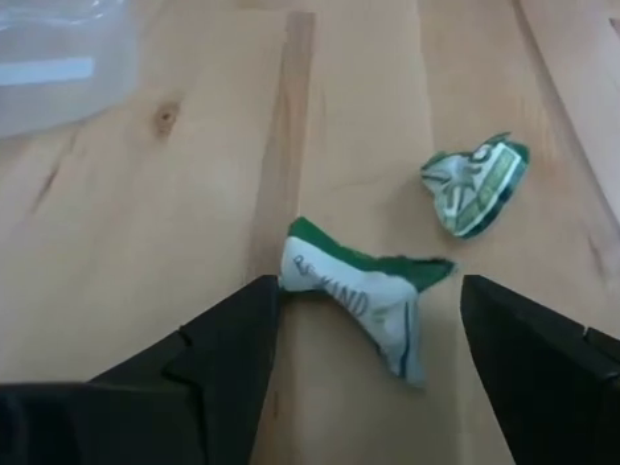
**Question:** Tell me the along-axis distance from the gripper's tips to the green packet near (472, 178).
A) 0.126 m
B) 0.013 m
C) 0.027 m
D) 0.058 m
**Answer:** C

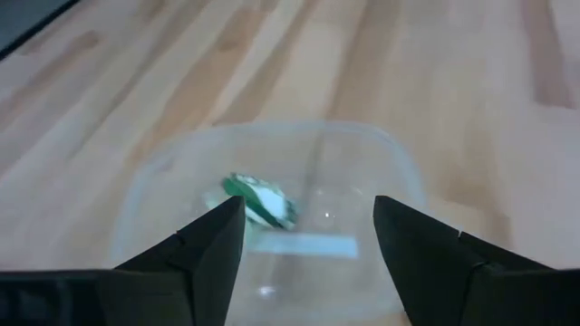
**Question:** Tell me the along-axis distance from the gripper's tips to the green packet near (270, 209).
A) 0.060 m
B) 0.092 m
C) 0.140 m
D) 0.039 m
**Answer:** A

